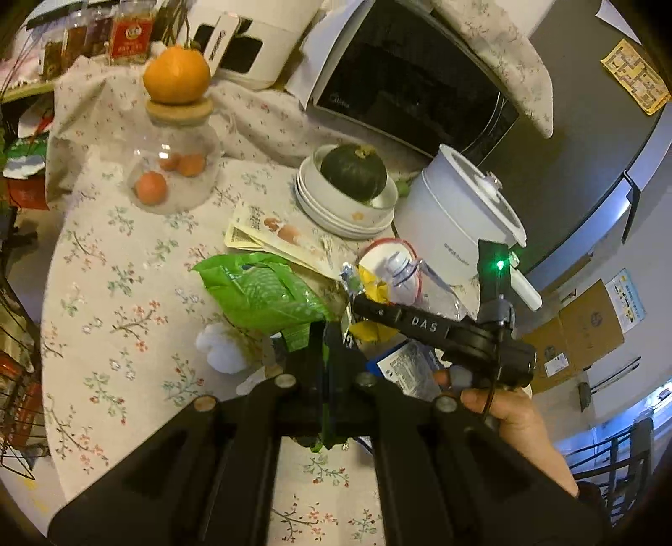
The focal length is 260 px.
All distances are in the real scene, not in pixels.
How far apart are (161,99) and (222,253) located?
7.63 inches

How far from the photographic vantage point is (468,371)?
0.163 metres

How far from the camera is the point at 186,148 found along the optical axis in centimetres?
25.1

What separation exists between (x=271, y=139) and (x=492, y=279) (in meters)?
0.422

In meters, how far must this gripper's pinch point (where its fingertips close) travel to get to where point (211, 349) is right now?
0.122

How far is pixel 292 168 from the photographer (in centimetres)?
45.1

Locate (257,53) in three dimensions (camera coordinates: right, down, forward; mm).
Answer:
(-119, -370, 328)

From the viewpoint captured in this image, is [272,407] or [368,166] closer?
[272,407]

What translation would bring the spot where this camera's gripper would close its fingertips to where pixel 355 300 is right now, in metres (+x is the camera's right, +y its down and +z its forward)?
(0.029, -0.002, 0.109)

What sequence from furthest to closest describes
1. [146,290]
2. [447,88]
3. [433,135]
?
[433,135]
[447,88]
[146,290]

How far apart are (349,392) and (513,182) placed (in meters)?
0.808

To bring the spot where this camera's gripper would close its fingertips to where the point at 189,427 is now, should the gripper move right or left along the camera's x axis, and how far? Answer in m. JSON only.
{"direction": "left", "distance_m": 0.038}

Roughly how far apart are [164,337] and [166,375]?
36mm

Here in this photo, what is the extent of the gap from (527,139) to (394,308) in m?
0.769

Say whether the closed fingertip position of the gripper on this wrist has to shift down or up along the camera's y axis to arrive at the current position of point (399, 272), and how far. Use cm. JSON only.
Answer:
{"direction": "up", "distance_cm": 2.5}

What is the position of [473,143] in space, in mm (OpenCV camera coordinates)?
(337, -275, 469)

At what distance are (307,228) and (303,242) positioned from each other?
5.8 cm

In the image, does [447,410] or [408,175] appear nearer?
[447,410]

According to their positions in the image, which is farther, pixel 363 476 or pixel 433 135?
pixel 433 135

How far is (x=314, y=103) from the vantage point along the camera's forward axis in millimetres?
366

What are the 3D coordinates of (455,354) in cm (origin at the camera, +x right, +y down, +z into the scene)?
(9.2, 6.3, 15.9)

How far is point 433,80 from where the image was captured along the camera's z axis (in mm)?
343

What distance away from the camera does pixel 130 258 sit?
8.63 inches

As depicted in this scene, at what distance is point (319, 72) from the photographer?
0.337 m

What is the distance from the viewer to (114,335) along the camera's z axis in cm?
17.1

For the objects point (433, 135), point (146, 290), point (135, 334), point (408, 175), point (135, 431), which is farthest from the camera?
point (408, 175)

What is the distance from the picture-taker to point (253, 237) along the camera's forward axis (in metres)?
0.276
